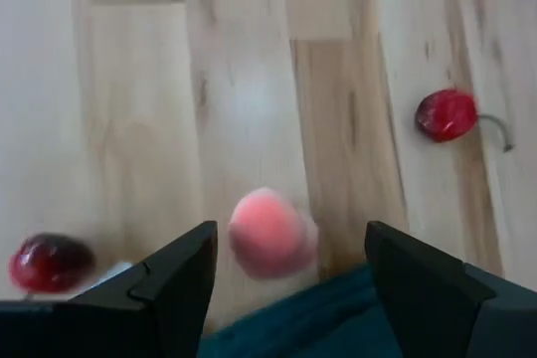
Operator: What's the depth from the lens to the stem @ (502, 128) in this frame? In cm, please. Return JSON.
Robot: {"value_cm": 15.4}
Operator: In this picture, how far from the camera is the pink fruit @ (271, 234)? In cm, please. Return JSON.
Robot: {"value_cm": 10.7}
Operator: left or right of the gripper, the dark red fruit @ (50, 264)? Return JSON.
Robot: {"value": "left"}
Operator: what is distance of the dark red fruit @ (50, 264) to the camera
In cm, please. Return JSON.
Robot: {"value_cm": 10.5}
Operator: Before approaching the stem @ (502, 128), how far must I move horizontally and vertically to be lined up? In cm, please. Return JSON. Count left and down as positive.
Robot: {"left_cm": -10.3, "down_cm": -2.7}
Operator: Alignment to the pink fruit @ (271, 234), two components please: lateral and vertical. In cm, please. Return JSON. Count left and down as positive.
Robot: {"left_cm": 0.9, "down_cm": -0.2}
